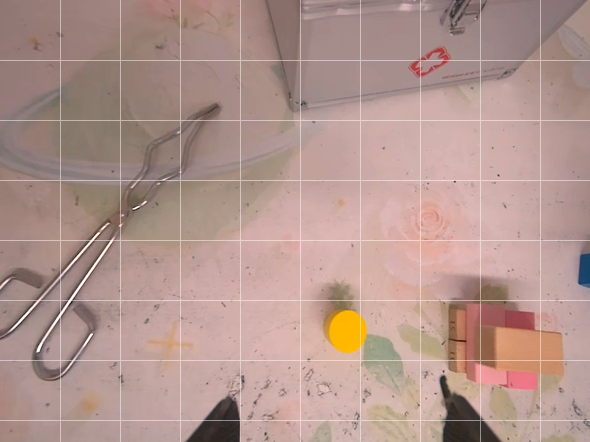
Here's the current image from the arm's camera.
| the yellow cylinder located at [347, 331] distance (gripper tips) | 170 millimetres |
